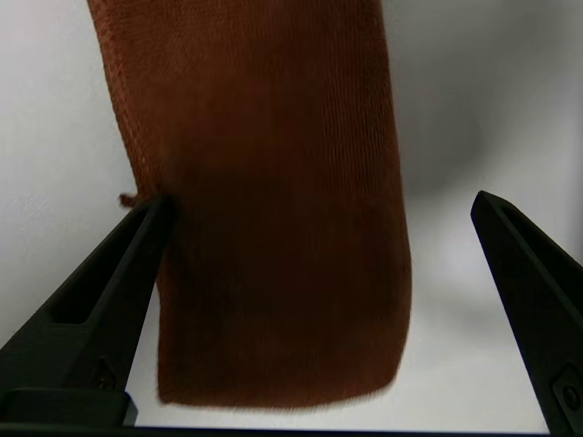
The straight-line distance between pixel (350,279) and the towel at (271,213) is 0.035 m.
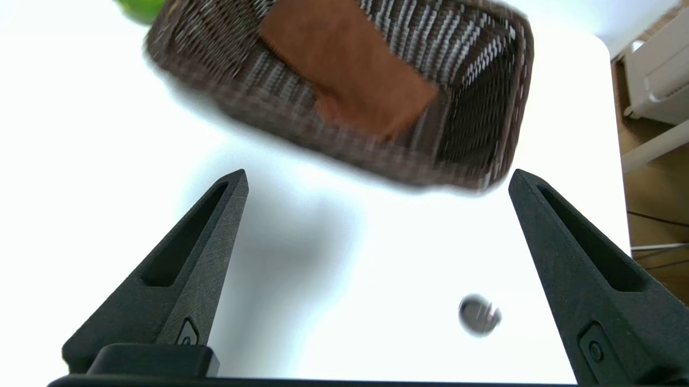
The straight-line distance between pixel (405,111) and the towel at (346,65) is 0.076 m.
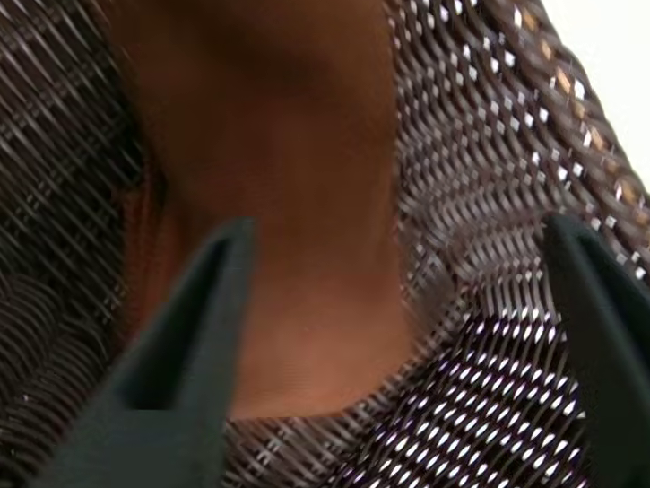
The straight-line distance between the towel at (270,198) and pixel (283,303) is 0.035 m.
